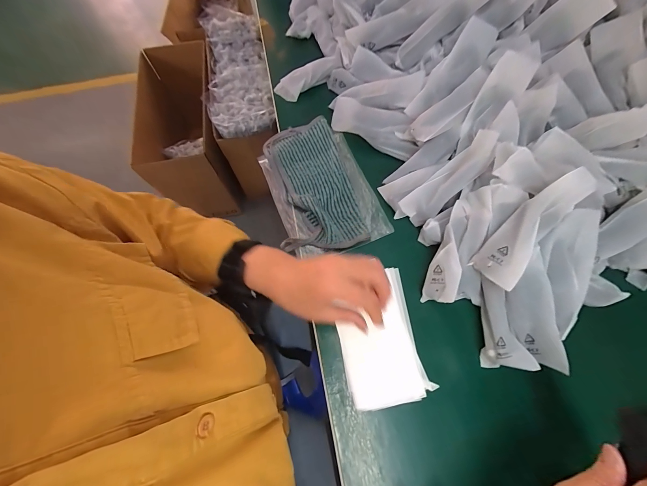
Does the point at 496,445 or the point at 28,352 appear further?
the point at 496,445

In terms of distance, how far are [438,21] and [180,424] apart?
1.836 feet

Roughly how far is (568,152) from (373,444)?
0.424m

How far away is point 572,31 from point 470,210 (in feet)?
0.896

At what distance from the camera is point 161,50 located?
1.074 meters

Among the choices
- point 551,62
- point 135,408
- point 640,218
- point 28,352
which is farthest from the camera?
point 551,62

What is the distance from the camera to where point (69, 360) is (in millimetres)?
147

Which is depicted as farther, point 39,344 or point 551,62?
point 551,62

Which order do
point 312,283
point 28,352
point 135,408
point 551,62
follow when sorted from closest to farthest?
point 28,352
point 135,408
point 312,283
point 551,62

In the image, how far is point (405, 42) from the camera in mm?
440

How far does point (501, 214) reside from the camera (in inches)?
13.84

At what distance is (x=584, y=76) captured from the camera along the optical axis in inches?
14.41

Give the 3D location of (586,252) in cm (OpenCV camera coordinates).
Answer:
(31.0, 1.1, 33.0)

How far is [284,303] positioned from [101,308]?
0.154 meters

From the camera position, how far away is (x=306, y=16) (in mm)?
541

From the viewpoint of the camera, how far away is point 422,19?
0.434 meters

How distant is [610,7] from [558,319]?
15.39 inches

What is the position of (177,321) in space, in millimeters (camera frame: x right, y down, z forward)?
(-108, 58, 206)

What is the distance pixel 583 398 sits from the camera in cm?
38.3

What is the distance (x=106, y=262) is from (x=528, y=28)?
590mm

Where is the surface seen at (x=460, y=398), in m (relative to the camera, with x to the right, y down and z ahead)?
(0.218, 0.248, 0.446)

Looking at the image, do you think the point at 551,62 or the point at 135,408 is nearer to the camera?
the point at 135,408

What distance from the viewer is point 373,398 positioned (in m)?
0.337
